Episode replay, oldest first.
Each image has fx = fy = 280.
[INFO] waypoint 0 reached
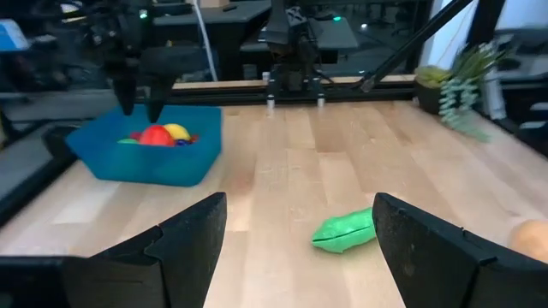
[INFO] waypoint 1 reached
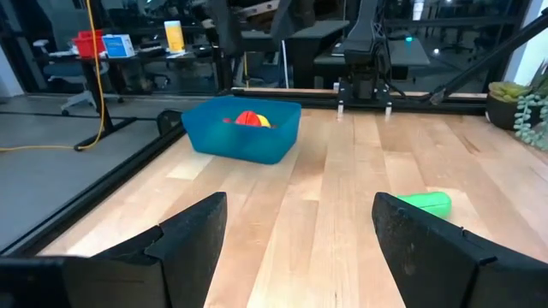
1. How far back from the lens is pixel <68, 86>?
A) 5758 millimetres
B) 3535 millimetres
B)
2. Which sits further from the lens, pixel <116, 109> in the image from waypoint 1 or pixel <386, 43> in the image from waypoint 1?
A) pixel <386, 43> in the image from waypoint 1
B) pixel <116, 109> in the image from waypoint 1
B)
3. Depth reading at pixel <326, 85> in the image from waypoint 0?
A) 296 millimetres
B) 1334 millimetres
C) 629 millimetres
C)
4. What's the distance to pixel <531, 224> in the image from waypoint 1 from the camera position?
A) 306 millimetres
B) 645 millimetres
A)
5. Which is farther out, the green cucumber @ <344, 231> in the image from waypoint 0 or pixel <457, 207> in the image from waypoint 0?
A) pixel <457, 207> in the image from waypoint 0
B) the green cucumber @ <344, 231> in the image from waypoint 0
A)
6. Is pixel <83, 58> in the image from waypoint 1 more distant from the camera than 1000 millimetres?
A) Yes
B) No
A)
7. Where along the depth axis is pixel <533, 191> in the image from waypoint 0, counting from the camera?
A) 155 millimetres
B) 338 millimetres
B)
